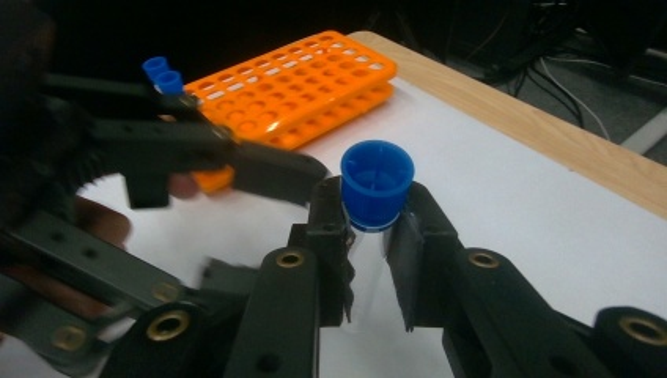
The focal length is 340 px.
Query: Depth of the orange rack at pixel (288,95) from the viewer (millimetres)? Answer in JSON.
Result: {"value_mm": 335}
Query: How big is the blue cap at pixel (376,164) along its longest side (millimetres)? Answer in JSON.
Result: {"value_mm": 23}
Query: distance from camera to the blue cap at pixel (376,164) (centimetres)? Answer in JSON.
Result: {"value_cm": 8.7}
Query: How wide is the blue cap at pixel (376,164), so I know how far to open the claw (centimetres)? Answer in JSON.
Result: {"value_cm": 1.6}
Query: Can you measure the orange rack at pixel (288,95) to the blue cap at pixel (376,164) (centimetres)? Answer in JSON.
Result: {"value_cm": 26.8}
